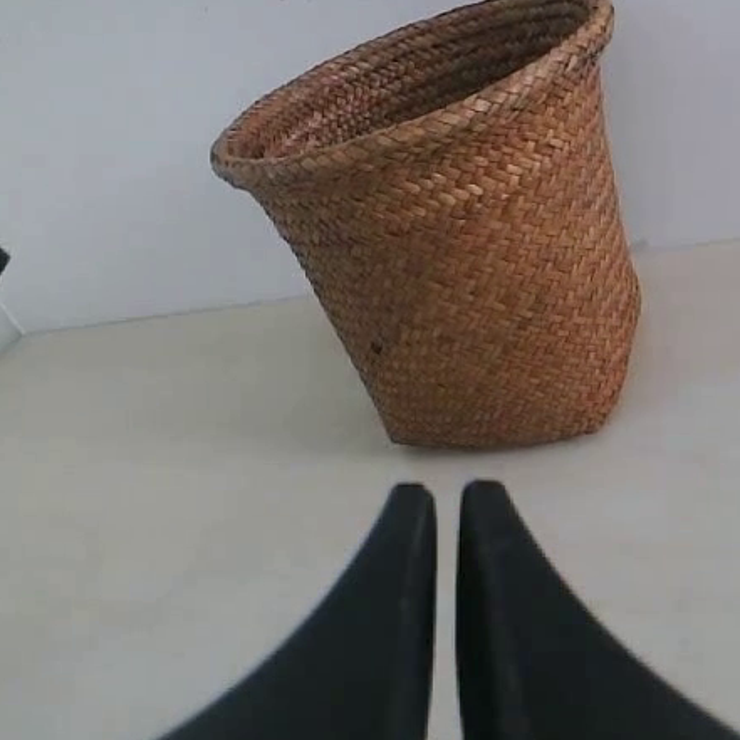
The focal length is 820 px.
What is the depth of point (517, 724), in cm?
6.3
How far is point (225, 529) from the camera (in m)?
0.60
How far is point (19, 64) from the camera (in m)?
0.80
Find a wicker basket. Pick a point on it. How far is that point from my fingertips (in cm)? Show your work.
Where the fingertips would meet: pixel (444, 541), depth ≈ 12.0 cm
Wicker basket: pixel (430, 170), depth ≈ 42.0 cm
Forward = object depth - fingertip depth = 42.0 - 12.0 = 30.0 cm
Right of the fingertips ≈ -0.9 cm
Down from the fingertips ≈ -10.9 cm
Distance = sqrt(forward^2 + right^2 + down^2) = sqrt(30.0^2 + (-0.9)^2 + (-10.9)^2) = 31.9 cm
